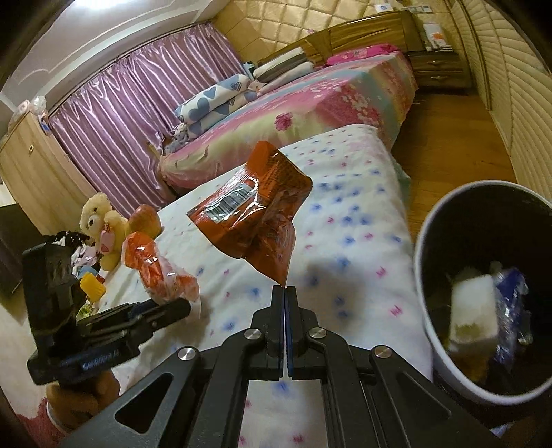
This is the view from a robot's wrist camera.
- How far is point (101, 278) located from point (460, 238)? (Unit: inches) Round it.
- 31 in
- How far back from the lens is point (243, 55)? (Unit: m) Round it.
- 2.36 m
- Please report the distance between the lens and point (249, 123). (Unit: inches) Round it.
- 28 in
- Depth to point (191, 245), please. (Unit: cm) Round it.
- 29 cm
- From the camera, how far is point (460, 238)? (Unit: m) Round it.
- 0.16 m
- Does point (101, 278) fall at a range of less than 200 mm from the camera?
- no
